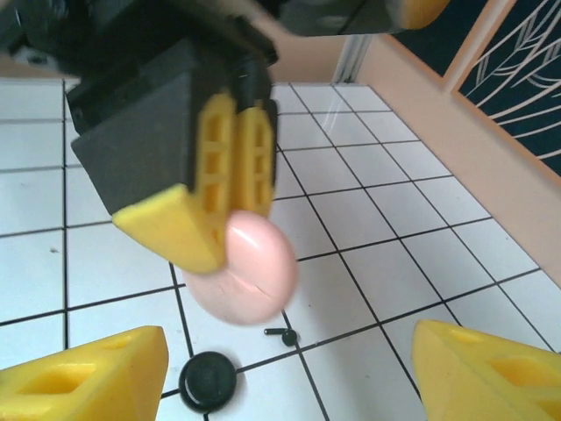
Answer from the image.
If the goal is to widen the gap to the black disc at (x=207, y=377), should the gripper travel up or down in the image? up
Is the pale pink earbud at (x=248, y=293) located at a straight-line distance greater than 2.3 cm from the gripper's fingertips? yes
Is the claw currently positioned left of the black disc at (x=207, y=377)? no
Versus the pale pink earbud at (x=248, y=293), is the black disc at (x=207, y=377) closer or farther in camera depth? farther
